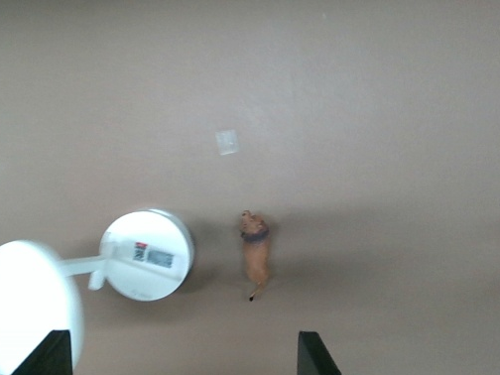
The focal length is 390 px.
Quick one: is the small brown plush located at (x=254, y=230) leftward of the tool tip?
no
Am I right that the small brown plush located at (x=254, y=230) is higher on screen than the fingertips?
yes
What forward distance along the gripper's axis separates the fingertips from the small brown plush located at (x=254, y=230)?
267 millimeters
